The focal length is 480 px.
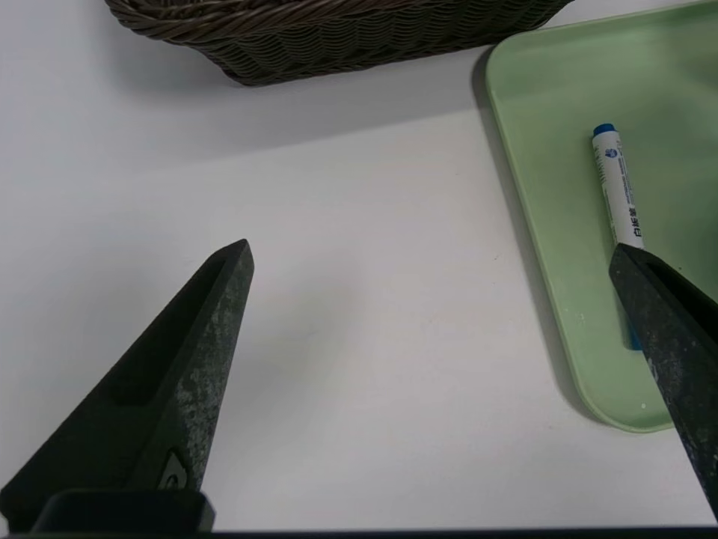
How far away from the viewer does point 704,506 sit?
0.815 feet

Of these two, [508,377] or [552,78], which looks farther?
[552,78]

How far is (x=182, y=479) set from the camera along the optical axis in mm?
82

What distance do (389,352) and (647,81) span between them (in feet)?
0.85

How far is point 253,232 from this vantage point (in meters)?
0.32

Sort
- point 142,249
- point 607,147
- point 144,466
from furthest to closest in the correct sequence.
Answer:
point 142,249 → point 607,147 → point 144,466

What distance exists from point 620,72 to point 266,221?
26.5 cm

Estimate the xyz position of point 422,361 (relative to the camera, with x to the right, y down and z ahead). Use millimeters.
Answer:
(38, 55, 284)

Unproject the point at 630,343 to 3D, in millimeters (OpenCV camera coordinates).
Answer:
(161, 44, 274)

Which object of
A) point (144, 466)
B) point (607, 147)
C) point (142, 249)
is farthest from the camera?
point (142, 249)

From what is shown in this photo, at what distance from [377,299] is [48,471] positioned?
0.775ft

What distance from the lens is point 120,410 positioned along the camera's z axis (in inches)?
2.97

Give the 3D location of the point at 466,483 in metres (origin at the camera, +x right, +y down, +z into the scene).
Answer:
(0.060, 0.119, 0.264)

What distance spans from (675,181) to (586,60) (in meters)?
0.11

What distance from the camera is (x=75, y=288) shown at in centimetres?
31.5

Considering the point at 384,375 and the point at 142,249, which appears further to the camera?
the point at 142,249

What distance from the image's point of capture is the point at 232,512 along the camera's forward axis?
0.27 meters

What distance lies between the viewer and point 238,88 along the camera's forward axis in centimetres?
34.7

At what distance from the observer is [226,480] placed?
0.28m

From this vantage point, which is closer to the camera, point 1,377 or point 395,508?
point 395,508

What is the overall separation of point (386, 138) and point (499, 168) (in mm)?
79

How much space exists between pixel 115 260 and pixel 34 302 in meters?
0.06

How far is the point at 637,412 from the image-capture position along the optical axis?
10.35 inches
